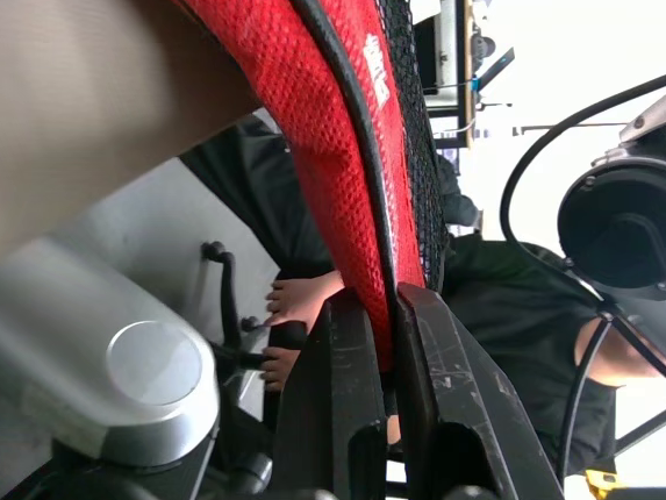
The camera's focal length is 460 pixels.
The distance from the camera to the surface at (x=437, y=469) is 6.3 cm.
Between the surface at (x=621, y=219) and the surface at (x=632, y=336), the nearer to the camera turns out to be the surface at (x=621, y=219).
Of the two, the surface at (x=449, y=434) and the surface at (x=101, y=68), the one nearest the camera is the surface at (x=449, y=434).
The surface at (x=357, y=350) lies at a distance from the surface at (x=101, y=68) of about 6.8 cm.
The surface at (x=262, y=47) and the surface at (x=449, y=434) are 5.9 cm apart.
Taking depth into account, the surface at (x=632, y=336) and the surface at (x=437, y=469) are 23.0 cm apart.
